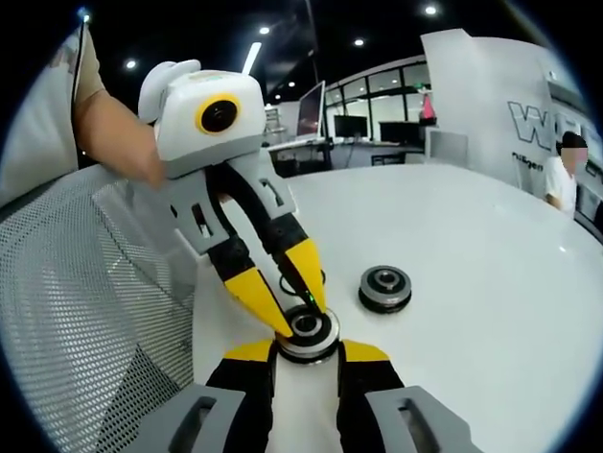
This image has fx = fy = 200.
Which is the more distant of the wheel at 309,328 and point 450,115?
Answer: point 450,115
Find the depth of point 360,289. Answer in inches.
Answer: 5.9 in
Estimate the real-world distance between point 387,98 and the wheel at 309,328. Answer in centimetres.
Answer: 387.4 cm
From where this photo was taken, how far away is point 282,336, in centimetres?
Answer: 11.2 cm
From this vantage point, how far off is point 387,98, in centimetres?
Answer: 281.5 cm
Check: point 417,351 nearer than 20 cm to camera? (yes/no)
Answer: yes
